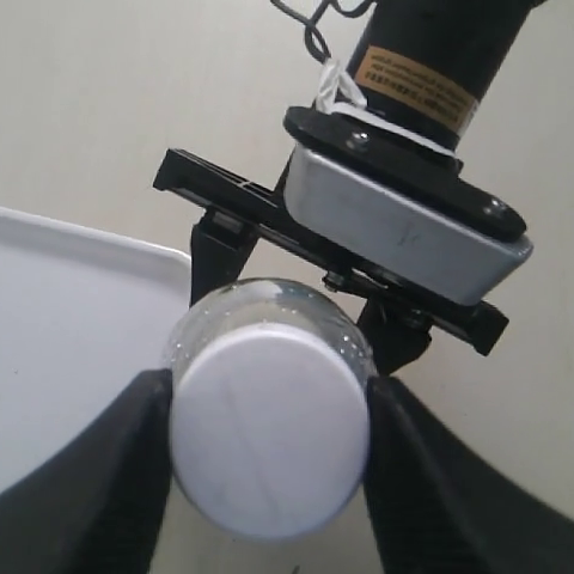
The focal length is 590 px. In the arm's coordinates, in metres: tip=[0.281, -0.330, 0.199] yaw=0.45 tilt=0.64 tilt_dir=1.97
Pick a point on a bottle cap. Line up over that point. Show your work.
Bottle cap: pixel (268, 429)
Spot straight below the gripper: (255, 425)
Error right in the picture ≈ -0.002 m
Error up in the picture ≈ -0.002 m
Picture right, in the arm's axes = (cos(yaw), sin(yaw)) = (cos(0.45), sin(0.45)) = (0.900, 0.435)
Picture up, in the arm's axes = (-sin(yaw), cos(yaw)) = (-0.435, 0.900)
Move = error right * picture right + error up * picture up = -0.002 * (0.900, 0.435) + (-0.002) * (-0.435, 0.900) = (-0.001, -0.003) m
Goal = tip + move = (0.281, -0.330) + (-0.001, -0.003) = (0.280, -0.333) m
Distance to move = sqrt((-0.001)^2 + (-0.003)^2) = 0.003 m
Lined up before moving (within 0.02 m)? 0.003 < 0.02, so yes
